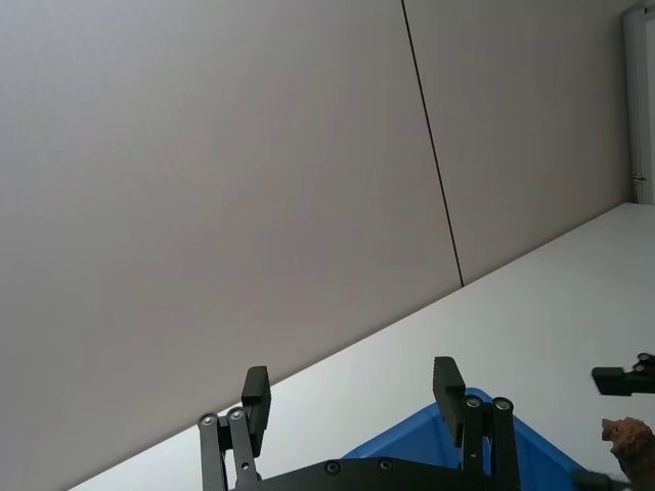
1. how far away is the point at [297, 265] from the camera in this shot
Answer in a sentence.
The point at [297, 265] sits 56.1 cm from the camera.
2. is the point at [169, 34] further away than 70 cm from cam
nope
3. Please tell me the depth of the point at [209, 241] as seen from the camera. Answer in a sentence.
The depth of the point at [209, 241] is 50.9 cm.
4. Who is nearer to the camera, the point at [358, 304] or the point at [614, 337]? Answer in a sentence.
Of the point at [358, 304] and the point at [614, 337], nearest the camera position is the point at [614, 337].
